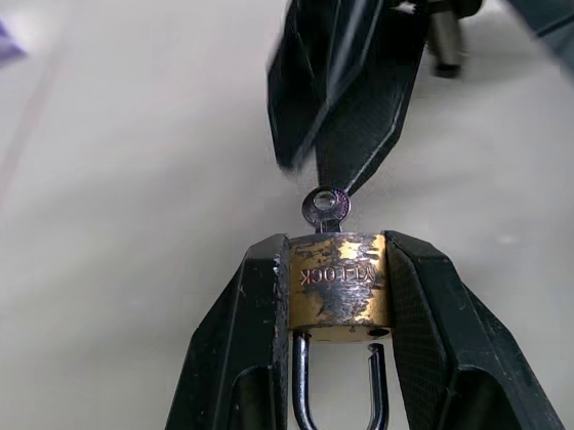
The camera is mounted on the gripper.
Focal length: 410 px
camera depth of the brass padlock at (338, 293): 8.6 centimeters
measured distance the brass padlock at (338, 293) to the spot at (367, 170): 3.3 centimeters
distance from the key at (325, 207) to the spot at (340, 50): 3.8 centimeters
farther from lens, the spot at (431, 329) or the spot at (308, 268): The spot at (308, 268)
the spot at (404, 343) distance from viewpoint: 7.9 centimeters
distance camera to the key at (325, 207): 10.2 centimeters
depth at the spot at (340, 50): 9.3 centimeters
